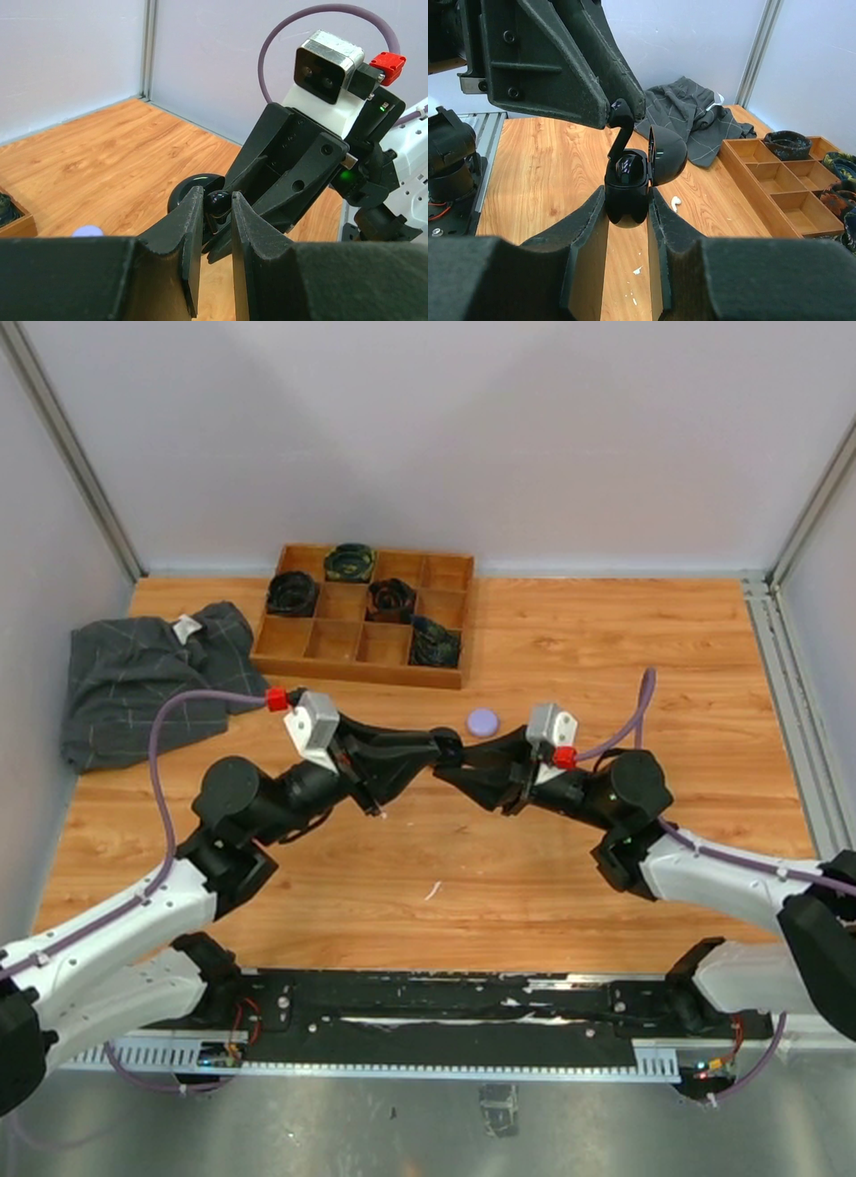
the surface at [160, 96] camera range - 942 mm
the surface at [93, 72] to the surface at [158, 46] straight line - 236 mm
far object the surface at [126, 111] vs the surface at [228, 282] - The surface at [126, 111]
